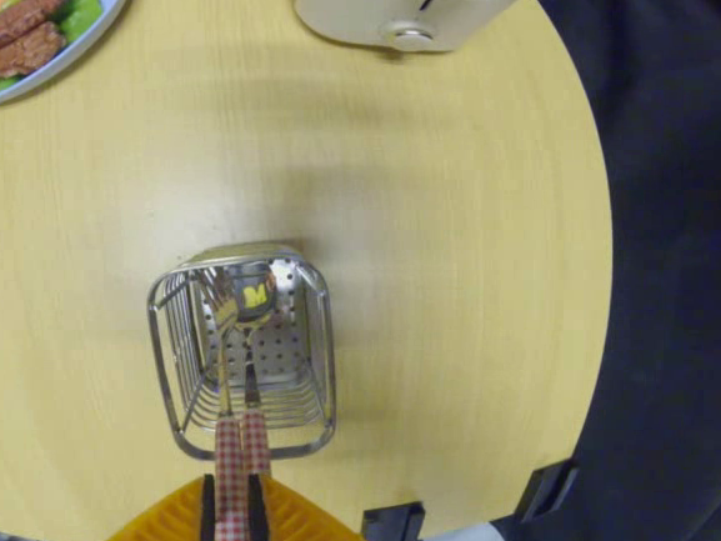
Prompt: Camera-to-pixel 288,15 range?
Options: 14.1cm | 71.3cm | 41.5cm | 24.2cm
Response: 24.2cm

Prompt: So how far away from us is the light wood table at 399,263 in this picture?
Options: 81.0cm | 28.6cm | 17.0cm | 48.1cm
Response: 28.6cm

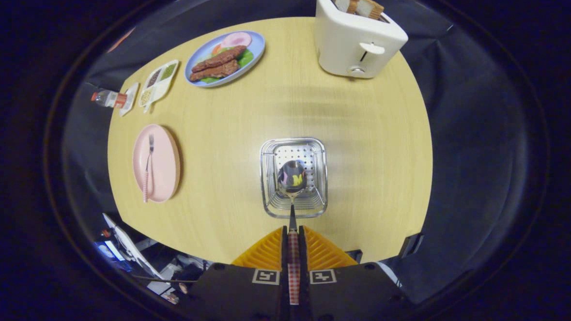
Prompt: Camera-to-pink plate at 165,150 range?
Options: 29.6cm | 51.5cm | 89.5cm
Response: 29.6cm

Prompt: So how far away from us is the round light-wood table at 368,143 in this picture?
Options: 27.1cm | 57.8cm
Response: 27.1cm

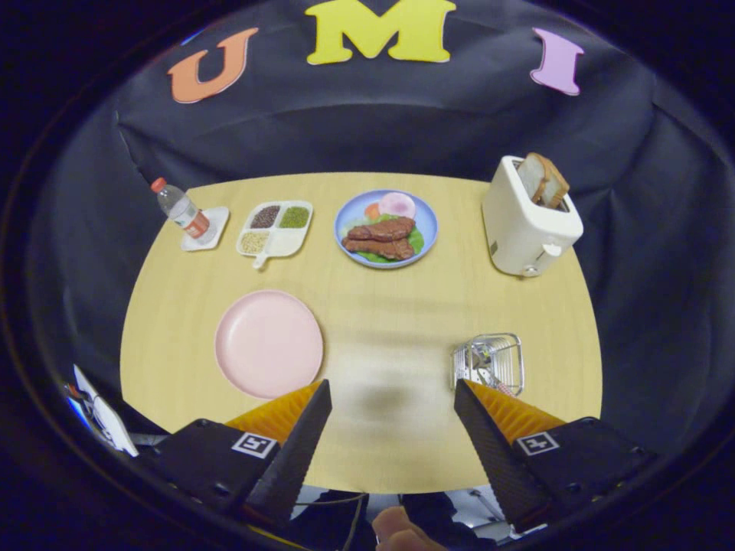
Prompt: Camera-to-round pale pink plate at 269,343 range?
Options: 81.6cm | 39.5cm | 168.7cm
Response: 39.5cm

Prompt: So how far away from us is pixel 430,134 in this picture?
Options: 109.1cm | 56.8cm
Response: 56.8cm

